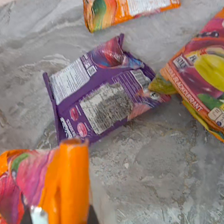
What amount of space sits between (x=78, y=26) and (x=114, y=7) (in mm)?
76

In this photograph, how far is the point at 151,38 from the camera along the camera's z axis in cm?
39.8

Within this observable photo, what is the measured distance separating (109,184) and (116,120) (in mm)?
73

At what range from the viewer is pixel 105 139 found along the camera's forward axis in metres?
0.358

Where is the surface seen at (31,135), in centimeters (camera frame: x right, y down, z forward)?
(-12.8, 3.4, 39.1)

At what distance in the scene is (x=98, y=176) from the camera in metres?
0.340

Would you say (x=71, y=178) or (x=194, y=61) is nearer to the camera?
(x=71, y=178)

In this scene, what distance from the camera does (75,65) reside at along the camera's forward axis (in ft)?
1.254

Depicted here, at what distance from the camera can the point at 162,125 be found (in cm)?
34.3

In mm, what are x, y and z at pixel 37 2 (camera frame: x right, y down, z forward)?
(-162, -222, 513)

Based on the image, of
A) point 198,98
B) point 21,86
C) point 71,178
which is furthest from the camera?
point 21,86

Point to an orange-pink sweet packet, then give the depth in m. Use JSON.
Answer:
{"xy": [24, 187], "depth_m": 0.091}

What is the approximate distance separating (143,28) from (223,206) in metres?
0.244

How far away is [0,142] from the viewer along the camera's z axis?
40.2cm

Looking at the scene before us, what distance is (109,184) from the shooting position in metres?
0.333

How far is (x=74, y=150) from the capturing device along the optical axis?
7.0cm

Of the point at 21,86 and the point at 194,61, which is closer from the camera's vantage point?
the point at 194,61
